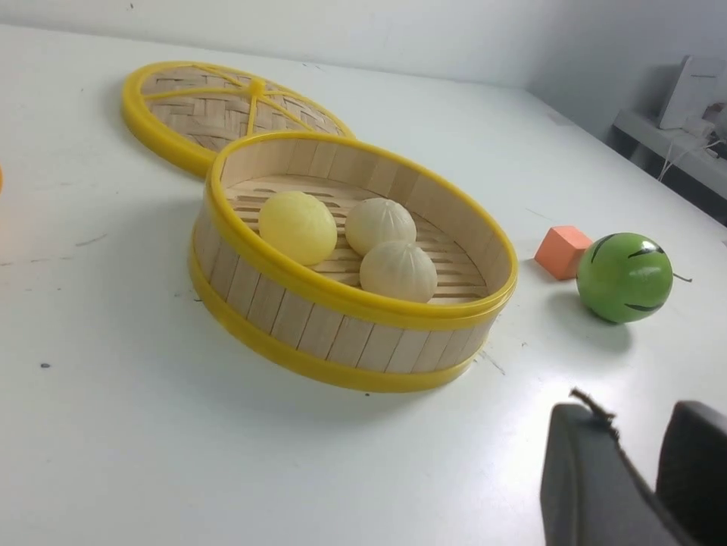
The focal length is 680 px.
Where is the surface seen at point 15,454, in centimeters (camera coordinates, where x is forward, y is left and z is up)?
(30.5, 15.4, -8.1)

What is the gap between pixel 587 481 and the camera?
0.301 feet

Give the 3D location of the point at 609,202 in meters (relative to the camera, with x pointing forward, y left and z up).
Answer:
(0.869, -0.312, 0.089)

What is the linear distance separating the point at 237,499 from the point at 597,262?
0.373m

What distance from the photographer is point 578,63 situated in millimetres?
1207

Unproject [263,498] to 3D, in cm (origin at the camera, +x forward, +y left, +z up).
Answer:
(33.1, 4.8, -10.9)

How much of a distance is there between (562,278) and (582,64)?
0.724 meters

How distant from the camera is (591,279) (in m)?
0.574

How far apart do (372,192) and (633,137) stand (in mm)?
985

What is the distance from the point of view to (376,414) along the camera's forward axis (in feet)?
1.330

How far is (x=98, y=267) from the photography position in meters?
0.428

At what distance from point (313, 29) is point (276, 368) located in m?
0.591

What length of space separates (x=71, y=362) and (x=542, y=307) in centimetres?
37.9

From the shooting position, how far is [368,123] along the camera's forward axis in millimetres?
800

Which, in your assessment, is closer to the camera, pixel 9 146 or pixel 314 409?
pixel 314 409

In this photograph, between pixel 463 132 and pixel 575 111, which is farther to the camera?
pixel 575 111

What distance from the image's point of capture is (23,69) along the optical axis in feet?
1.997

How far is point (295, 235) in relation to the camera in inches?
17.27

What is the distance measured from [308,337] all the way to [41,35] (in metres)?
0.487

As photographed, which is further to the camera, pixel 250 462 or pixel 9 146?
pixel 9 146

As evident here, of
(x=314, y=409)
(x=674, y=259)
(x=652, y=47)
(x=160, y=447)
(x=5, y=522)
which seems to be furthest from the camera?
(x=652, y=47)

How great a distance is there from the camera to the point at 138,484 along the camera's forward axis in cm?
31.4

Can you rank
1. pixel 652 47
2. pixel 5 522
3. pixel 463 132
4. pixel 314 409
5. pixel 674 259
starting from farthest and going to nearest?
pixel 652 47 → pixel 463 132 → pixel 674 259 → pixel 314 409 → pixel 5 522
